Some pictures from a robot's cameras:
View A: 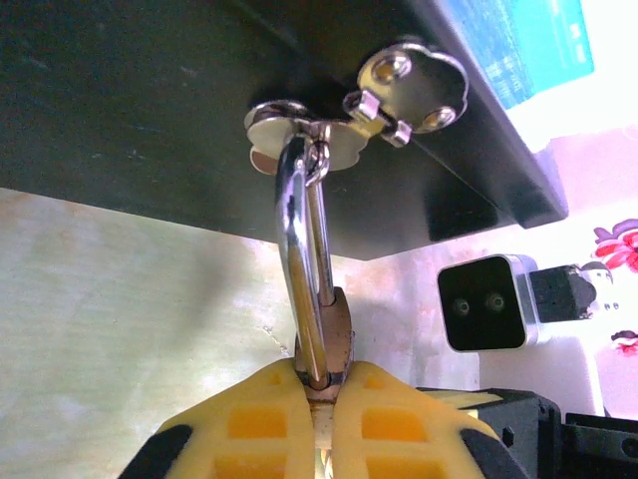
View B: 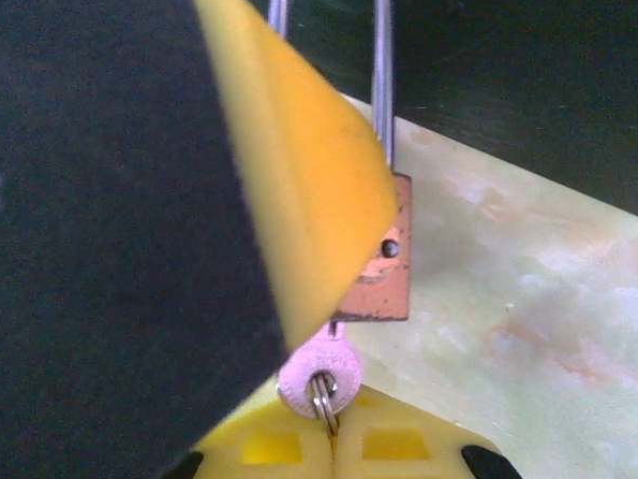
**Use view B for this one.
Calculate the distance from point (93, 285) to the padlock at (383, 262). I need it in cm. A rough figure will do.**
5 centimeters

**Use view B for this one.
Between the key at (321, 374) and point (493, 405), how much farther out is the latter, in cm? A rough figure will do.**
4 centimeters

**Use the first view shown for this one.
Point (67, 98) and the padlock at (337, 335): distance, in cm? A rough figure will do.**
7 centimeters

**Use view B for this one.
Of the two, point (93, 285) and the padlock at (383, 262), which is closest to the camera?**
point (93, 285)

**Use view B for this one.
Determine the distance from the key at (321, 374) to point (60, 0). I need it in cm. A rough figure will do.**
6 centimeters

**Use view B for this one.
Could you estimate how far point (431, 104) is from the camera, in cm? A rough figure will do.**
13 centimeters

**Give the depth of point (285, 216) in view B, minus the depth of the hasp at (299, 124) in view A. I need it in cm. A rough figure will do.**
-2 centimeters

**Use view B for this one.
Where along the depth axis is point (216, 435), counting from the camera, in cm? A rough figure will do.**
7 centimeters

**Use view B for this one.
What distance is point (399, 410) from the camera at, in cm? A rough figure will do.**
8 centimeters

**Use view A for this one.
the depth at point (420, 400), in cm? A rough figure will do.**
7 centimeters

